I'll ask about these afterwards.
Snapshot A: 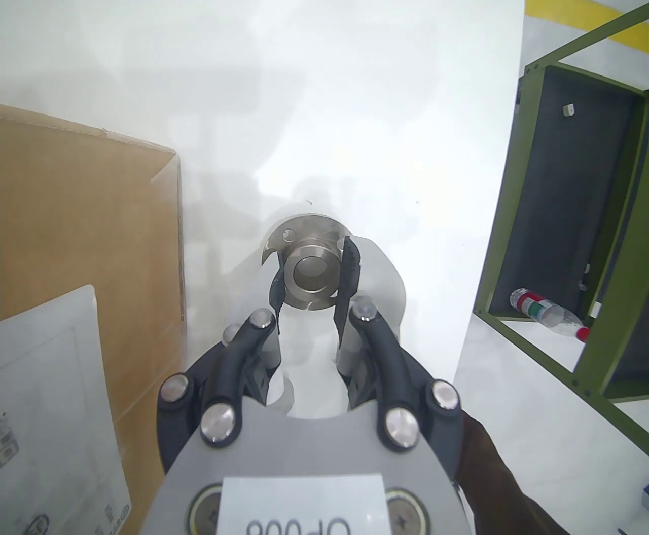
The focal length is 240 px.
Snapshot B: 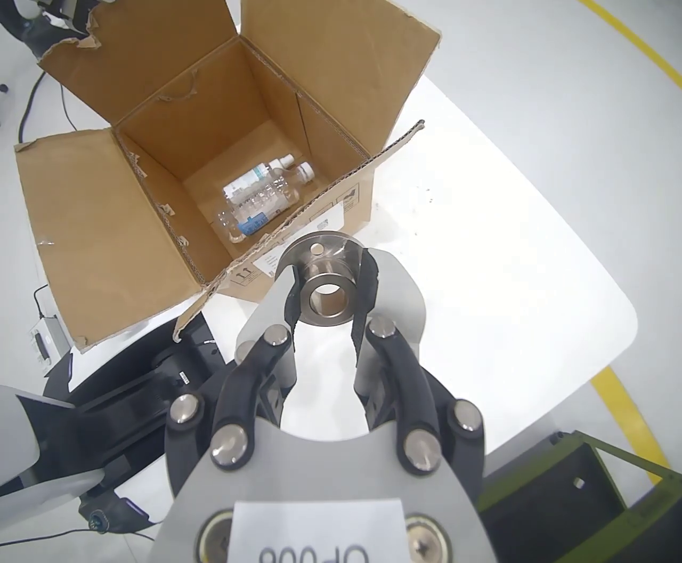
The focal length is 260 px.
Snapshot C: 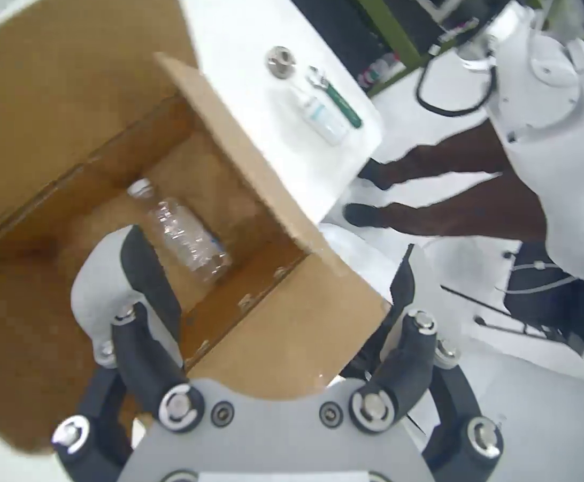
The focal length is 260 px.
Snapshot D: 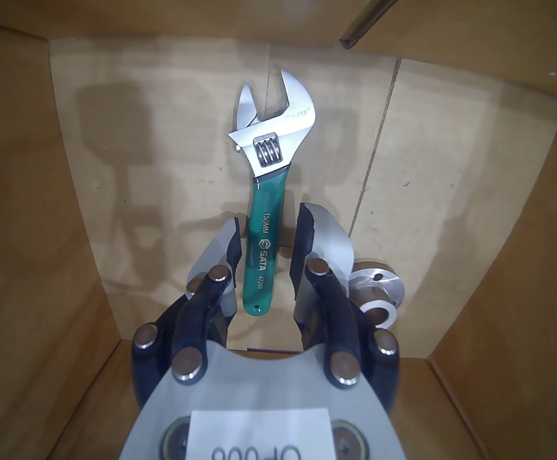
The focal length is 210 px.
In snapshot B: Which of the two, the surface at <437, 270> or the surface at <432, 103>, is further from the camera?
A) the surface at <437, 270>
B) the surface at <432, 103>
B
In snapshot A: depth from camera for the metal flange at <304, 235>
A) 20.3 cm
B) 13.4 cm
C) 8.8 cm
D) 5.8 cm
B
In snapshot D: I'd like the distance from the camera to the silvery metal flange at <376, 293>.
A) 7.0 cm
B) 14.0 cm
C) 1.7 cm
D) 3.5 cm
B
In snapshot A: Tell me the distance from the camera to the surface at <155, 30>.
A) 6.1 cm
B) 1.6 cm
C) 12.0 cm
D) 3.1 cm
C
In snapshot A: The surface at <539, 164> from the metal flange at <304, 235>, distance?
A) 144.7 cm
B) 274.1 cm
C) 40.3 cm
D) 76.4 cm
D
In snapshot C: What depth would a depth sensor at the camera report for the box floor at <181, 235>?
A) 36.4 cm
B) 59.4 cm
A
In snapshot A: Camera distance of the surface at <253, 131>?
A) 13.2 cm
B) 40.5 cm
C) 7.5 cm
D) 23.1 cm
A
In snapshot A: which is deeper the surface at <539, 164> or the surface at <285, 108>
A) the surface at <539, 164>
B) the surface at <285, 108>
A
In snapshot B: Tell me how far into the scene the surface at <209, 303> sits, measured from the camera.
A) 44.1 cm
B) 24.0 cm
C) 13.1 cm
A
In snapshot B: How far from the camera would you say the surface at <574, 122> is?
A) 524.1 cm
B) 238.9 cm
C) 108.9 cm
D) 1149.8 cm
C
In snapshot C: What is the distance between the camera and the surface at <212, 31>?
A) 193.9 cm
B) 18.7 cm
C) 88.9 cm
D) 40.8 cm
D
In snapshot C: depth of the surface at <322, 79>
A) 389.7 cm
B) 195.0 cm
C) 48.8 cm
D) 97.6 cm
C
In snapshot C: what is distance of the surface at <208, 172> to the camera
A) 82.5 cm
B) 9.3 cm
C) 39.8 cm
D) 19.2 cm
C
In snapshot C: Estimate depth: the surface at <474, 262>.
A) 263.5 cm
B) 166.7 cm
B
